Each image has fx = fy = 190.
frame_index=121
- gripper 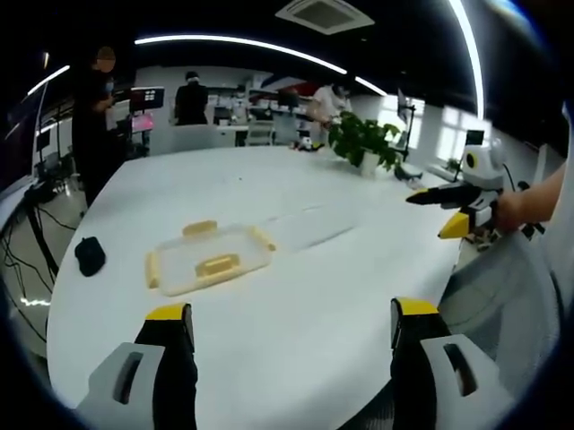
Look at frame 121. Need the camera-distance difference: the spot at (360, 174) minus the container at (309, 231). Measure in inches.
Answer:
18.6 in
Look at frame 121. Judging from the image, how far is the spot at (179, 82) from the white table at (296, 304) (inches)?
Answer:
191.6 in
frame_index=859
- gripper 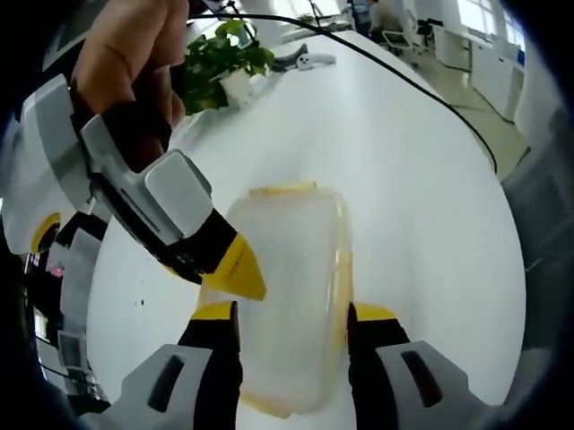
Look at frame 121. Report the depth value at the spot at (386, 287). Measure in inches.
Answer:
9.9 in
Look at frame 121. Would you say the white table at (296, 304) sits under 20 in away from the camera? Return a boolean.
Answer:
true
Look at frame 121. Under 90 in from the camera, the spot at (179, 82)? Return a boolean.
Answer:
false
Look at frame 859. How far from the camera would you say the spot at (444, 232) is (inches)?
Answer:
6.1 in
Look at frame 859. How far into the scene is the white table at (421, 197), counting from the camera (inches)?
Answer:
7.2 in
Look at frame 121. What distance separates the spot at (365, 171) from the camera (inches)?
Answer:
31.1 in
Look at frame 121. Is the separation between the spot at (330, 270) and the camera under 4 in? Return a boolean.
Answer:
false
